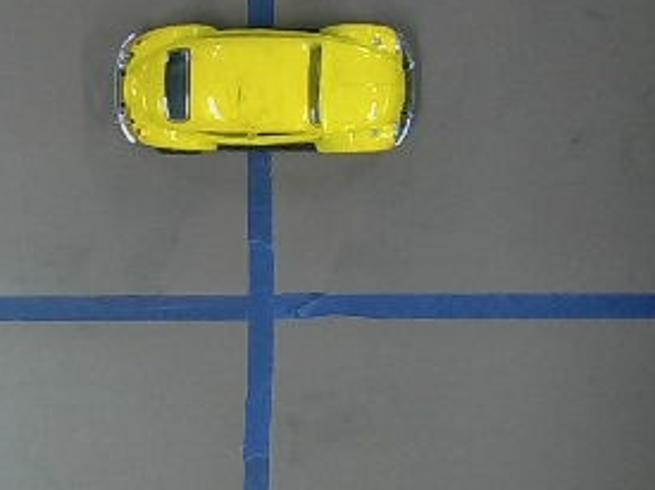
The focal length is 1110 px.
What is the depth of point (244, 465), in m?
0.455
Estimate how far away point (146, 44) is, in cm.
41.5
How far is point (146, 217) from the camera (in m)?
0.441
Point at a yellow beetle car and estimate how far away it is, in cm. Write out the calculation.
Position in the image: (196, 84)
Edge pixels: (115, 88), (415, 88)
Size in the image = 415 - 115 = 300 px
Physical size ≈ 11.5 cm
Depth = focal length · physical size / size in the image = 1110 · 11.5 / 300 = 42.5 cm
